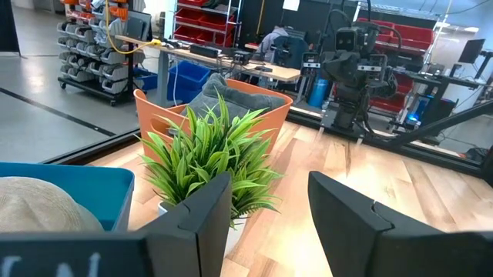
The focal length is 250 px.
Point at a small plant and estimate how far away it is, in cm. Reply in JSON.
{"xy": [221, 148], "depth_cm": 20.9}
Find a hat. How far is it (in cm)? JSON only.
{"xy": [25, 208], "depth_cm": 14.5}
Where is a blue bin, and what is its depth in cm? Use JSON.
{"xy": [98, 187], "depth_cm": 28.3}
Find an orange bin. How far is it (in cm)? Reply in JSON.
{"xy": [152, 124], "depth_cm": 34.5}
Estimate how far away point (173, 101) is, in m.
3.345
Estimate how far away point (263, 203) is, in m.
0.222
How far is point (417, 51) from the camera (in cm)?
367.7
